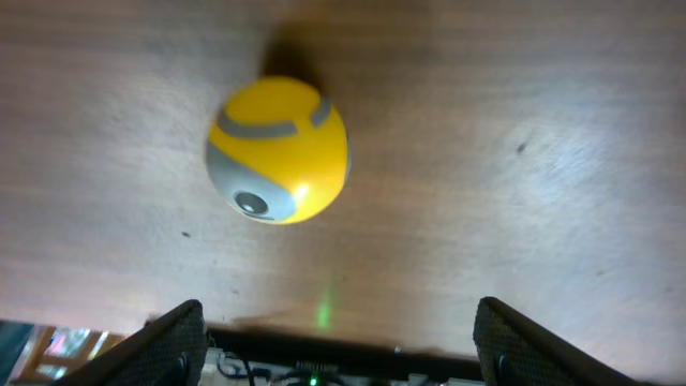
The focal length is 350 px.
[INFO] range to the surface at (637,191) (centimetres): 17.4
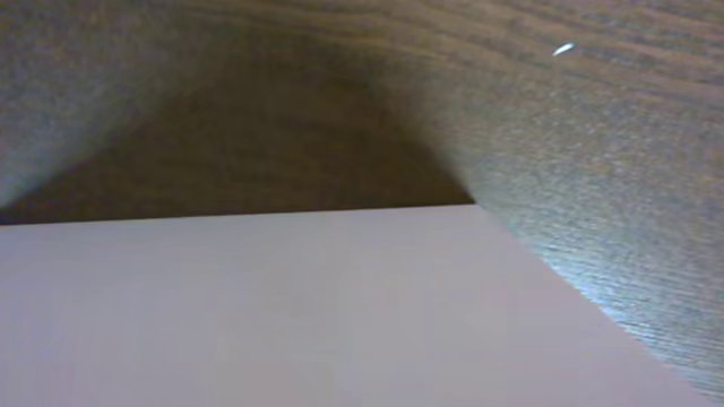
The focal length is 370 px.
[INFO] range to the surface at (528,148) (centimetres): 12.6
